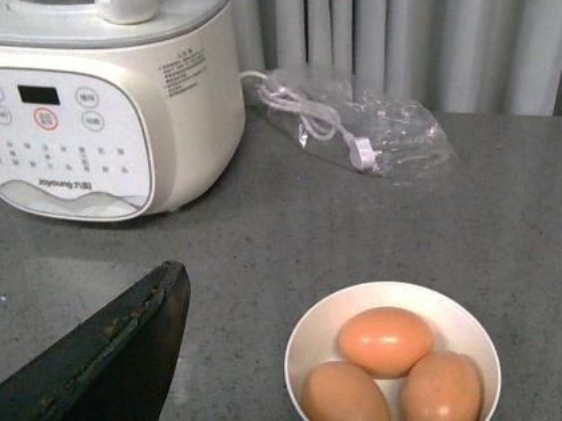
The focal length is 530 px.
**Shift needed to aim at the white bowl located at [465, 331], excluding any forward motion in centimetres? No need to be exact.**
right by 6 centimeters, down by 18 centimeters

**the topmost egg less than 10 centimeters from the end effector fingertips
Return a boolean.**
false

